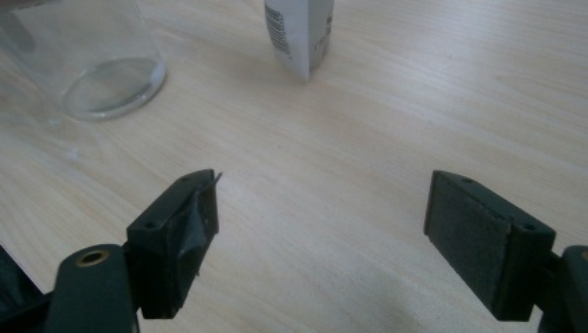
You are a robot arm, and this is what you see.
Q1. What is the direct line distance between the point at (36, 218) and the point at (140, 246) in centimetres? Digits only.
A1. 14.4

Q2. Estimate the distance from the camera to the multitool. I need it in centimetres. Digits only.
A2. not in this picture

Q3. In the actual world, the point at (268, 128) is how far from the carton near (301, 33) in centimetres? Digits only.
A3. 6.1

